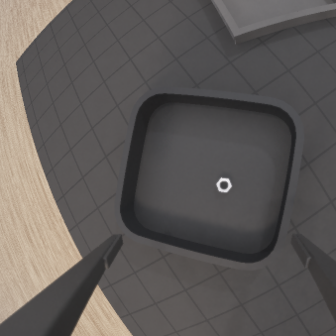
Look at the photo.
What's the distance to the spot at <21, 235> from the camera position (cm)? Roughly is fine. Maybe 141 cm.
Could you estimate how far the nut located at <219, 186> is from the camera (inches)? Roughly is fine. Depth: 6 in.
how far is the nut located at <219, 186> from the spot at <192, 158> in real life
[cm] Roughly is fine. They're about 3 cm apart.
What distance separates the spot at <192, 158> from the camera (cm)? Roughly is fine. It's about 18 cm away.
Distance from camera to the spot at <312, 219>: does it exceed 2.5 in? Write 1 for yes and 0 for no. 1
